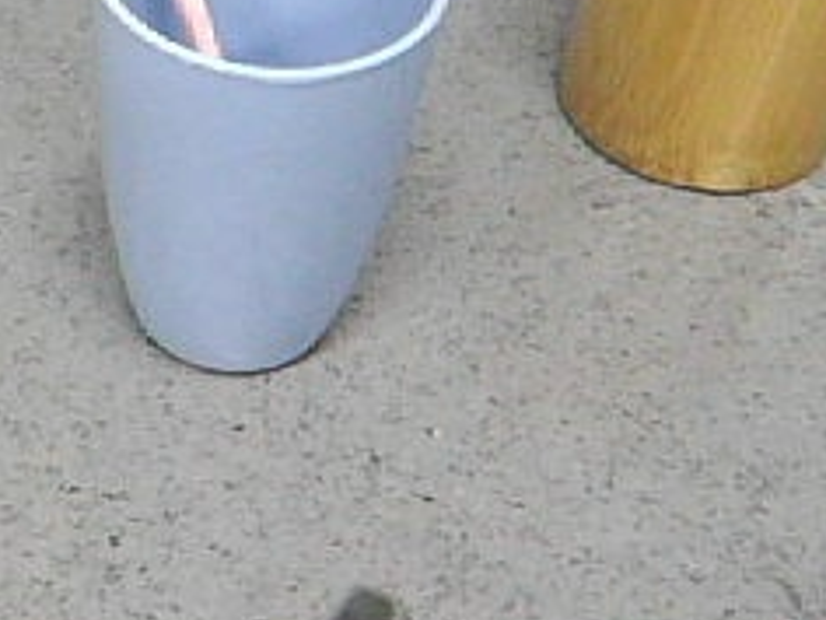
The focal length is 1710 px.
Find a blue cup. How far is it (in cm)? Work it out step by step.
Position in the image: (253, 162)
Edge pixels: (103, 117), (411, 117)
Size in pixels = 411 - 103 = 308 px
Actual size ≈ 6.8 cm
Distance = focal length · actual size / size in pixels = 1710 · 6.8 / 308 = 37.8 cm
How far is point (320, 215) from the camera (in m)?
0.39
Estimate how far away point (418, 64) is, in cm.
36.5
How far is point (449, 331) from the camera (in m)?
0.45
